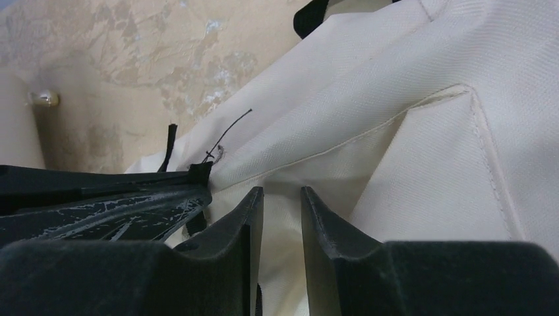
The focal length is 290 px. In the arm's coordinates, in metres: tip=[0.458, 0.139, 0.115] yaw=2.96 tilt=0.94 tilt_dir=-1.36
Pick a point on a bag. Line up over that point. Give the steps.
Bag: at (375, 72)
Spot straight below the gripper: (291, 189)
Offset right in the picture ≈ 0.048 m
Offset up in the picture ≈ 0.056 m
Picture right, in the arm's axes = (cos(yaw), sin(yaw)) = (cos(2.96), sin(2.96)) = (-0.984, 0.181)
Picture up, in the arm's axes = (-sin(yaw), cos(yaw)) = (-0.181, -0.984)
Move = offset right × picture right + offset up × picture up = 0.048 × (-0.984, 0.181) + 0.056 × (-0.181, -0.984) = (-0.057, -0.046) m
Goal = tip + move = (0.458, 0.139) + (-0.057, -0.046) = (0.401, 0.093) m
Length of the move = √((-0.057)² + (-0.046)²) = 0.073 m
Lined up before moving (within 0.02 m)? 0.073 ≥ 0.02, so no
